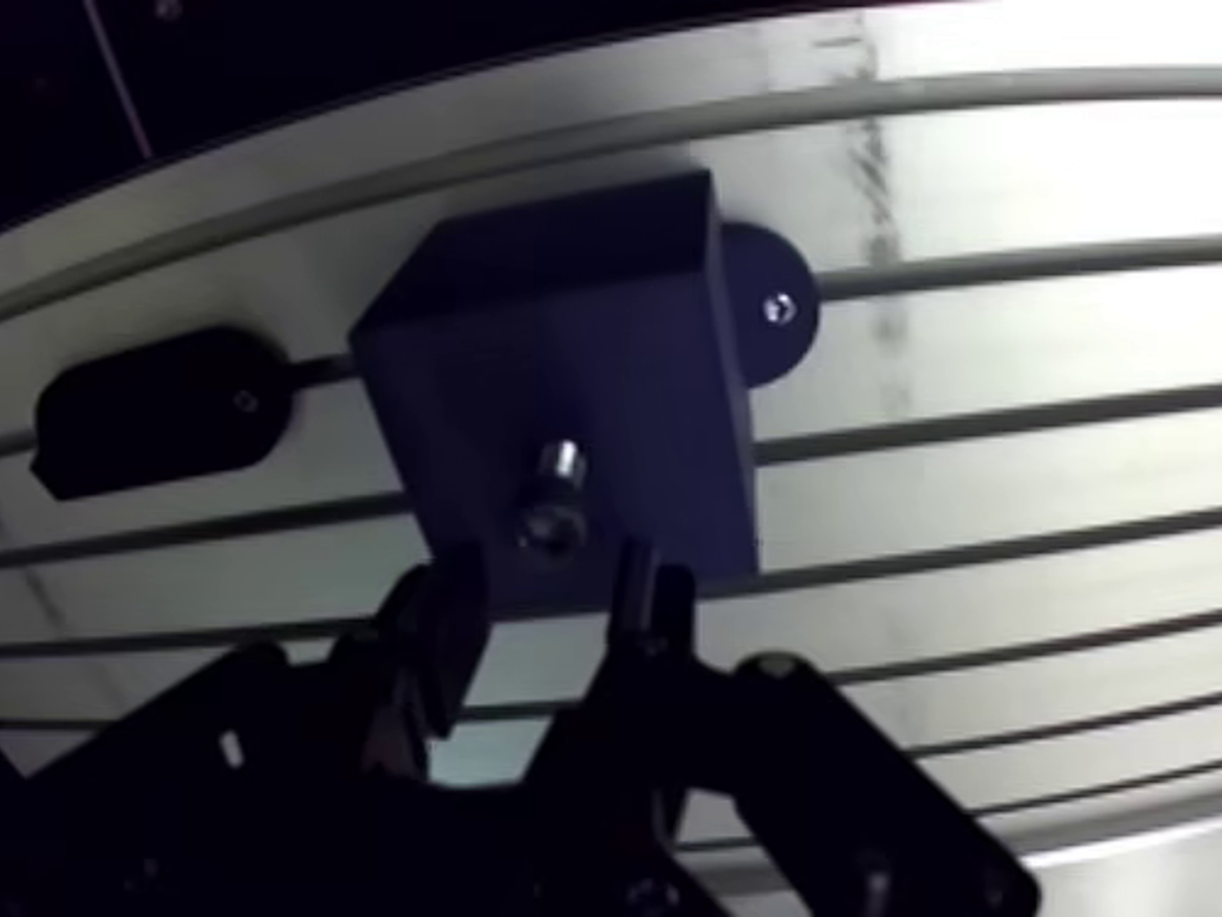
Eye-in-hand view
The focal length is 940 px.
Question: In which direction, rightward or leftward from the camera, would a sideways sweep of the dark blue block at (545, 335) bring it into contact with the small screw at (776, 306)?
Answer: rightward

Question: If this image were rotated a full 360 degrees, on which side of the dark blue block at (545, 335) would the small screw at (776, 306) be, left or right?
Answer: right

